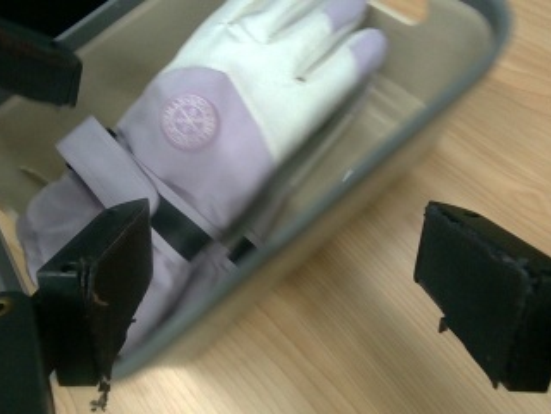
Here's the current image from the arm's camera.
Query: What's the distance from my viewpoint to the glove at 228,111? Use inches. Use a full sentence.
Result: Looking through the camera, the glove at 228,111 is about 7.7 in away.
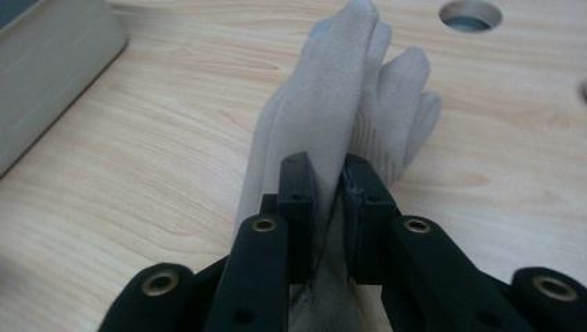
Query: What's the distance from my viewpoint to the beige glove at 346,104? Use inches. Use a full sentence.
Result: Looking through the camera, the beige glove at 346,104 is about 4.3 in away.
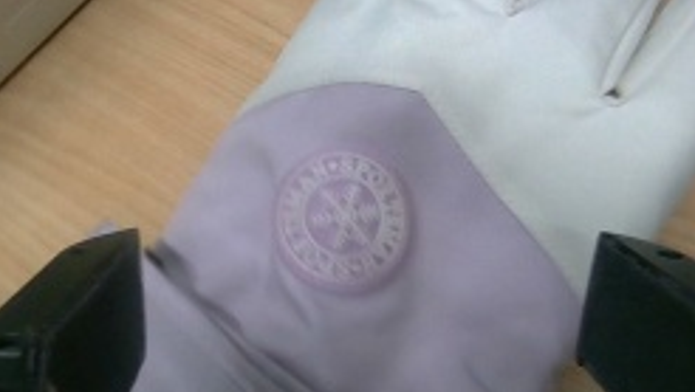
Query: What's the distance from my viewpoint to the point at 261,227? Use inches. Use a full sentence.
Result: Looking through the camera, the point at 261,227 is about 5.1 in away.
